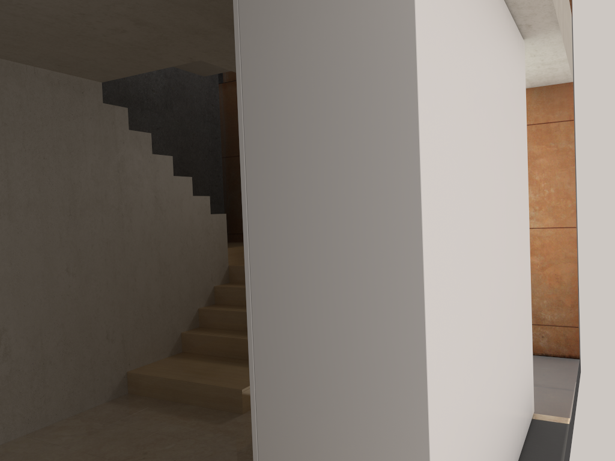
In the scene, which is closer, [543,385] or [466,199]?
[466,199]

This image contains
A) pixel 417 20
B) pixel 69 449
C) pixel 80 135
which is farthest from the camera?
pixel 80 135

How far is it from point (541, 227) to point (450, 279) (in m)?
3.72

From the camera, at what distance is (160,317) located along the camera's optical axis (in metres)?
4.67

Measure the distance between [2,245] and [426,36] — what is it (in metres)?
3.09

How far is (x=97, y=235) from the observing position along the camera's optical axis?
411cm

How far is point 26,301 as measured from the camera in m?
3.60

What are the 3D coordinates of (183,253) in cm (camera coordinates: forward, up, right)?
(495, -21, -115)

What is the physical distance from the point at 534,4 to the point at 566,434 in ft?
8.29

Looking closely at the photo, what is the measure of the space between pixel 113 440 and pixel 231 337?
4.61 ft

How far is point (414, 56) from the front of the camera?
56.7 inches

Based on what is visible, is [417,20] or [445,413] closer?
[417,20]

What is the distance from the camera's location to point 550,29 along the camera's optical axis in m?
3.33

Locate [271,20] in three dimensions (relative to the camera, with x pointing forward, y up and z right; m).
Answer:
(1.65, 0.65, -0.11)

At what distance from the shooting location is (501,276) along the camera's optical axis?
2.56m

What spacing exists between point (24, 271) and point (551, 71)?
14.1ft

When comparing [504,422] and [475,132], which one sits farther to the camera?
[504,422]

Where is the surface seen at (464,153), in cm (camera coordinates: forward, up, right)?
(191, 28, 56)

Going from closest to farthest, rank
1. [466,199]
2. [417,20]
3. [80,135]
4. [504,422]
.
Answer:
[417,20] < [466,199] < [504,422] < [80,135]

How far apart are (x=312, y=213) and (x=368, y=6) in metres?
0.61

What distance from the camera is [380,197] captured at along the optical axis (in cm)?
151

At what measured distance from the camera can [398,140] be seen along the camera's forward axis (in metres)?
1.47

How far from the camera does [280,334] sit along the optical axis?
169cm
